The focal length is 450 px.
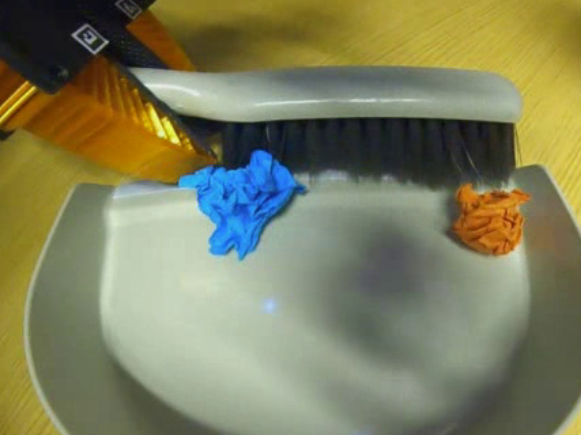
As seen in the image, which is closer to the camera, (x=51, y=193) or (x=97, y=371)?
(x=97, y=371)

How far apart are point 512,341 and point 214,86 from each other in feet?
0.56

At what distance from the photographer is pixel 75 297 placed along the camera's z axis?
171mm

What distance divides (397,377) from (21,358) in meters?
0.19

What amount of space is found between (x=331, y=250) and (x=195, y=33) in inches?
9.64

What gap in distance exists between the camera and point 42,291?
0.512 ft

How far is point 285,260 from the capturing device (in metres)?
0.18

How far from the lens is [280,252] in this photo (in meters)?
0.19

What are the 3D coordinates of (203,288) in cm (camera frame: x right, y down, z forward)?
(-3.8, 3.4, 18.2)

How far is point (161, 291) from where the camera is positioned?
18.3 centimetres

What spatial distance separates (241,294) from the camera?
0.18 metres

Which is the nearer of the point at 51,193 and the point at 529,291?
the point at 529,291

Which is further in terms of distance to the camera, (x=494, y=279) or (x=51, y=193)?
(x=51, y=193)

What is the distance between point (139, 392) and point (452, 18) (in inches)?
13.97

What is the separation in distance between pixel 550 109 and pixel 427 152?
12.6 centimetres

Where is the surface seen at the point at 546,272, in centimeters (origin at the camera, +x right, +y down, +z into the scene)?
(10.5, 2.1, 15.7)

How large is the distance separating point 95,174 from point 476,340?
8.94 inches

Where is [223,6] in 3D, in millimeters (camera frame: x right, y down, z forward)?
(-59, -212, 335)

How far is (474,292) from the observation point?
16.7cm

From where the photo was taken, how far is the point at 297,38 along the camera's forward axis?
292 millimetres

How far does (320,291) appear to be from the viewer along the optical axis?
17.6cm
